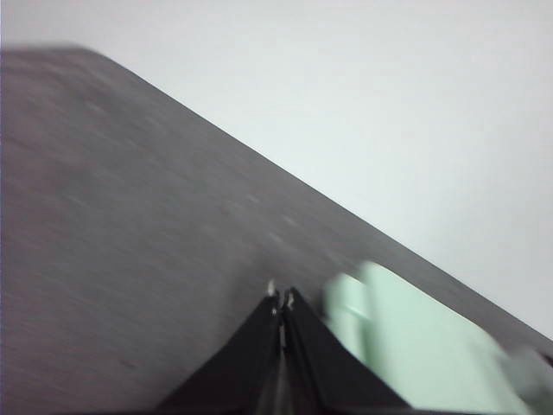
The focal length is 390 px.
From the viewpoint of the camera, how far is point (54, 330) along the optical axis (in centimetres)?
23.8

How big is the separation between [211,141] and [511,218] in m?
0.58

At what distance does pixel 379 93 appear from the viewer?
667mm

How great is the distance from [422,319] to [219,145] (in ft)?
1.40

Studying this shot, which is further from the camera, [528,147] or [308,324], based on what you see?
[528,147]

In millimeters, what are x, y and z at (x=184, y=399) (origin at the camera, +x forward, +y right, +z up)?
(70, -17, -34)

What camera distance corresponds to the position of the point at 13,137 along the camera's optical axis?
14.07 inches

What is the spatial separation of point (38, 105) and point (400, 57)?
52.3 cm

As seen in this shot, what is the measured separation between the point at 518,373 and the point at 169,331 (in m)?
0.28

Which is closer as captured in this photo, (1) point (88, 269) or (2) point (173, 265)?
(1) point (88, 269)

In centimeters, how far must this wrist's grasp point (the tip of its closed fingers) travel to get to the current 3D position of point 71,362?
16.8

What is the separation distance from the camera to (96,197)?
35.7 centimetres

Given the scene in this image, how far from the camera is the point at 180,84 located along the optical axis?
2.202ft

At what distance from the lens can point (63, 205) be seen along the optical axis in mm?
326

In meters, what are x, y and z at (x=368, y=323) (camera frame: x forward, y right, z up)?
(0.298, 0.065, -0.088)

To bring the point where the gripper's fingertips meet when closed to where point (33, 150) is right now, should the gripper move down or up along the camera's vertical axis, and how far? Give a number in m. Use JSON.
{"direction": "up", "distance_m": 0.079}

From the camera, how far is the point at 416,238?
78.2 cm

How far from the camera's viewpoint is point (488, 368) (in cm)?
32.7

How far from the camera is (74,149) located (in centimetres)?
39.8

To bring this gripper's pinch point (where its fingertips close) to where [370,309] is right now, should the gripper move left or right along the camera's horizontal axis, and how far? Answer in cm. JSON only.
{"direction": "right", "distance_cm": 6.9}

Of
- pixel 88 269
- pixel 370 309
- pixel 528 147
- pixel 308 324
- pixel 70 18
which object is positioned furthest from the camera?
pixel 528 147

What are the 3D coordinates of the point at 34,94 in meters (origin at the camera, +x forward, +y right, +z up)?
(0.435, -0.275, 0.125)

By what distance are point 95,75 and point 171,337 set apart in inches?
17.74

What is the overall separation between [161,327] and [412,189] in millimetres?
573

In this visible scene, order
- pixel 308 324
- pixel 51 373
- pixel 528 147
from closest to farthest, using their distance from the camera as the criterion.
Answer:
pixel 308 324, pixel 51 373, pixel 528 147

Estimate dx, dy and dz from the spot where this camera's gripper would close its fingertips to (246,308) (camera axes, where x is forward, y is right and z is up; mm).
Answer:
(223, -33, -64)

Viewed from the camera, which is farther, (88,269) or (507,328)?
(507,328)
